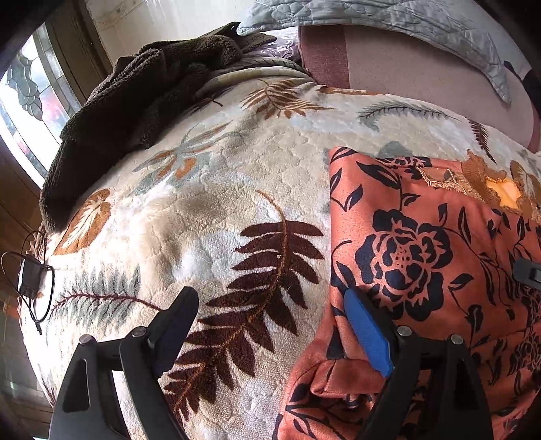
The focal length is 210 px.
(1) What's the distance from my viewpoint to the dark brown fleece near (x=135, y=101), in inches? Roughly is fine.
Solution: 10in from the camera.
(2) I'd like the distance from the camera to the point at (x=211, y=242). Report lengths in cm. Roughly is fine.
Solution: I'd say 15cm.
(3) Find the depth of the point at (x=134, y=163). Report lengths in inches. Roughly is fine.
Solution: Close to 10in.
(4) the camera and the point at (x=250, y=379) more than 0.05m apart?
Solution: yes
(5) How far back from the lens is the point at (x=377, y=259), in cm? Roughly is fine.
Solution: Its depth is about 11cm.
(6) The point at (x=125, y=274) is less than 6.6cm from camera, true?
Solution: no
